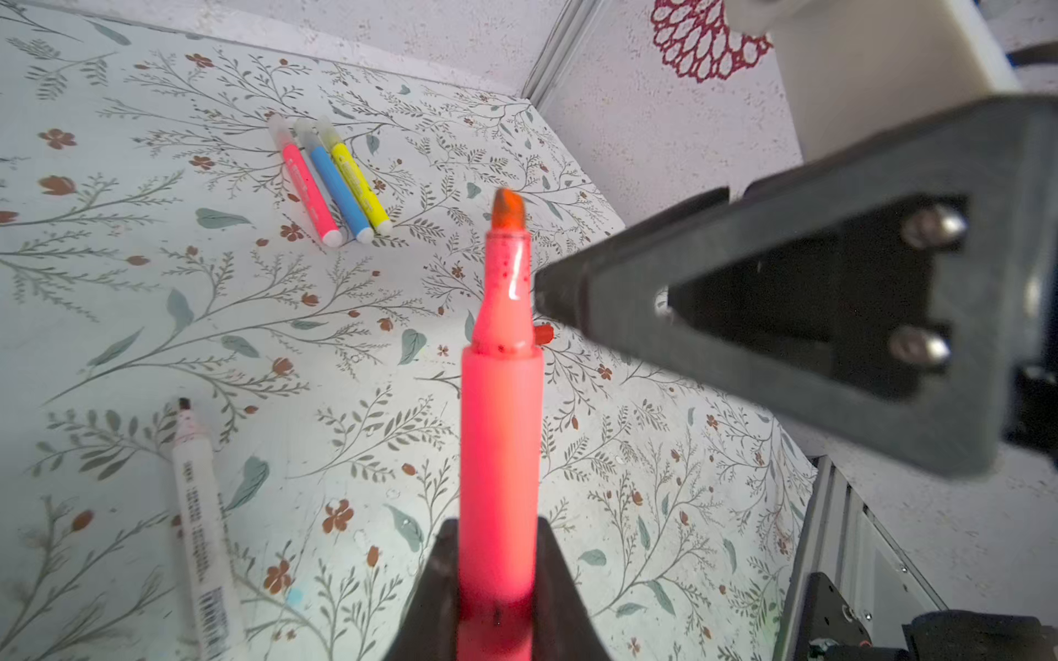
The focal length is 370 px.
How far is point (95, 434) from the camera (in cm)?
18.1
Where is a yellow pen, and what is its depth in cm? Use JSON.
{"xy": [376, 214], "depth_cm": 32.8}
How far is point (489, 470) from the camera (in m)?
0.064
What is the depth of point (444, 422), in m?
0.274
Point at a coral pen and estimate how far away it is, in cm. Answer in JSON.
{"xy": [501, 356], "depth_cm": 6.3}
